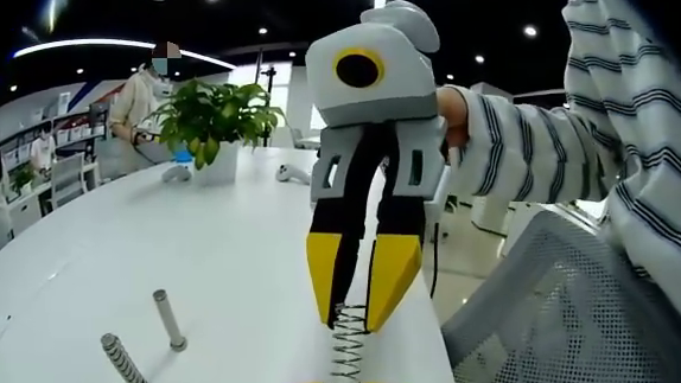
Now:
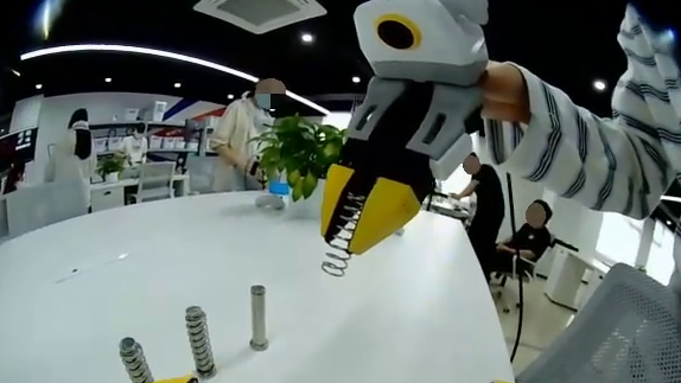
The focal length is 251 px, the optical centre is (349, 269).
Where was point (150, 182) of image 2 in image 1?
[62, 181]
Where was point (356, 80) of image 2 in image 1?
[263, 31]
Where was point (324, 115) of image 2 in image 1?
[230, 70]
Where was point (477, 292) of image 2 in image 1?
hidden
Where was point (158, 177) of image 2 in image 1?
[69, 173]
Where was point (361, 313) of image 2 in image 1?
[272, 284]
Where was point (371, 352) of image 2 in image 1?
[287, 326]
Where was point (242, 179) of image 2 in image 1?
[143, 156]
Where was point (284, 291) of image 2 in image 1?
[199, 275]
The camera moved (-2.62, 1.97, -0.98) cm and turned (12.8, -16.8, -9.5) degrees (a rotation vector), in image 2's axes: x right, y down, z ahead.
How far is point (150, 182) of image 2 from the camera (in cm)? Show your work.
In image 1: (62, 181)
Lens distortion: too large to triangulate
Depth by eye ~ 209.6 cm
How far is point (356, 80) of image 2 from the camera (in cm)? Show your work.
In image 1: (263, 31)
Lens distortion: too large to triangulate
Depth by eye ~ 388.1 cm
